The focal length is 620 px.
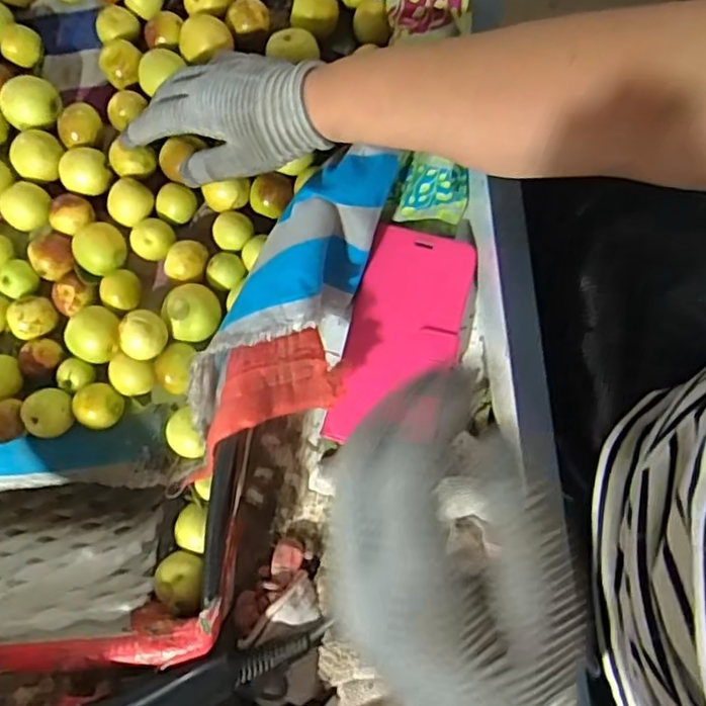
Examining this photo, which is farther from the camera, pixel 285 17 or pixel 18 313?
pixel 285 17

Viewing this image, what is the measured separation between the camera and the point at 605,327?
0.435 meters

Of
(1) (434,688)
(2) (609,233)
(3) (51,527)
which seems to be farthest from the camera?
(3) (51,527)

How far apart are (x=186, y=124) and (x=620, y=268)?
31.7cm

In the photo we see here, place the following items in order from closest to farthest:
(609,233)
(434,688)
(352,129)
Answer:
(434,688), (352,129), (609,233)

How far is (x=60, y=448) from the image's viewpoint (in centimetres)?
46.6

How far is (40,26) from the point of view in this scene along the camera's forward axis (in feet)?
1.701

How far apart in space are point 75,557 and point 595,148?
18.18 inches

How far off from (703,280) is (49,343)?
18.40 inches

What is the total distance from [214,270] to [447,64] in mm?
217

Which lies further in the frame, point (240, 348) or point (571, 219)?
point (571, 219)

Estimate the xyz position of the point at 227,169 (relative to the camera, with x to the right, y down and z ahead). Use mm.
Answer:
(-87, -127, 426)

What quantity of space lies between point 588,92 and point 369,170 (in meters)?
0.146

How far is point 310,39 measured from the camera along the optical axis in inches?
18.60

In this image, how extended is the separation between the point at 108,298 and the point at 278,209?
0.144 m

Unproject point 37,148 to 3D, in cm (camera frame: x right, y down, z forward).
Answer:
(-23.9, -15.5, 46.9)

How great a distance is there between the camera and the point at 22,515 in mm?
526

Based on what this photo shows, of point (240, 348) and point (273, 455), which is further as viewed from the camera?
point (273, 455)

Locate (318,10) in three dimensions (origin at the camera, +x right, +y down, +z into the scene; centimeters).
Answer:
(-2.7, -26.1, 47.0)

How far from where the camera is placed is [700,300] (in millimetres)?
418

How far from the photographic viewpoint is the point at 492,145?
364mm

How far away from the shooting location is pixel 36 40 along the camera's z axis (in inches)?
19.39

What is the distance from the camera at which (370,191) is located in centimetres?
41.9
